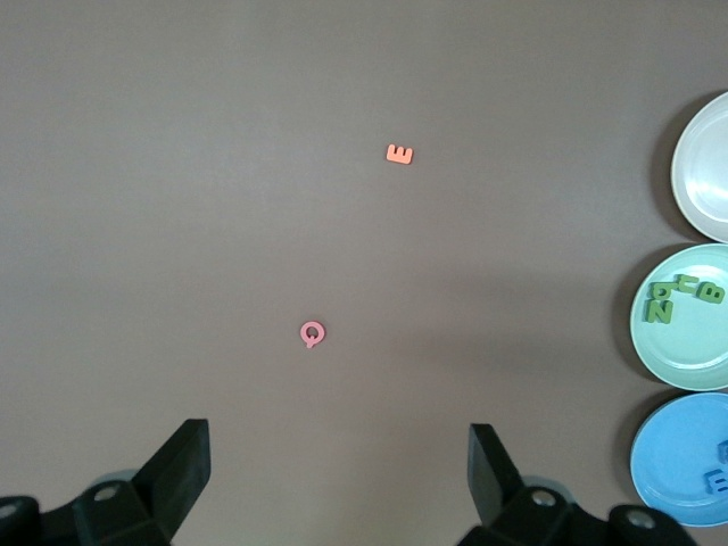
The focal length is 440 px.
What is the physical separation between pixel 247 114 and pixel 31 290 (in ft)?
1.335

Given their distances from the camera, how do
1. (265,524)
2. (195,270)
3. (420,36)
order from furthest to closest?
(265,524) → (195,270) → (420,36)

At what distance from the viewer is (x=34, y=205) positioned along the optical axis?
24.26 inches

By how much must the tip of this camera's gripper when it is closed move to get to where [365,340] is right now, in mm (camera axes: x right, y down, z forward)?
(8, 26, 459)

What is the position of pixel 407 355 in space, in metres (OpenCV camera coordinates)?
(0.057, 0.109, 0.624)

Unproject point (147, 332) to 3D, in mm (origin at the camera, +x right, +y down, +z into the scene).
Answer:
(-319, 79, 636)

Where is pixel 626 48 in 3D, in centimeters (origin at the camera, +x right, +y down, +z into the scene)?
(33.0, -29.3, 55.6)

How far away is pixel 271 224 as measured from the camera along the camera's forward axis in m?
0.606

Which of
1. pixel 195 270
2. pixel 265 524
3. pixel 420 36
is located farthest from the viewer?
pixel 265 524

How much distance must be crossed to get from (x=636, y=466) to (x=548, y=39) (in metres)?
0.595

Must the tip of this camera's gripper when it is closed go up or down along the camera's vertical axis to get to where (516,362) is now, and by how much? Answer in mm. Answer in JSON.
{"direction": "down", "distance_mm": 56}

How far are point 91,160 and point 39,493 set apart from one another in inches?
20.33

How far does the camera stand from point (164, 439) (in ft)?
2.158

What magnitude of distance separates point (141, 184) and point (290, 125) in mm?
223

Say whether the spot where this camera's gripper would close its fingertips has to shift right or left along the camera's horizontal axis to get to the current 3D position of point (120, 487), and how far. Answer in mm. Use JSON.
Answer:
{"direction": "left", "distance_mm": 50}

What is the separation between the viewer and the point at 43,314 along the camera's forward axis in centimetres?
63.8

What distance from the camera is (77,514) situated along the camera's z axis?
0.098m

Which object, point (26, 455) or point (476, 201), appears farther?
point (26, 455)

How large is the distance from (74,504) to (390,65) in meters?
0.582

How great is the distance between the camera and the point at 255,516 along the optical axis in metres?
0.669

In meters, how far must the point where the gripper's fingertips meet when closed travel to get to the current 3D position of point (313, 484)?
0.555

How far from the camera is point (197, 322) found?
0.630m

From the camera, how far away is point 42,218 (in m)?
0.618

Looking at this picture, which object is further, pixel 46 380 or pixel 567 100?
pixel 46 380

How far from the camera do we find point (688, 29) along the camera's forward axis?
0.551 meters

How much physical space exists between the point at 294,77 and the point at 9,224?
0.455 m

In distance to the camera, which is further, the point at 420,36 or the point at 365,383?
the point at 365,383
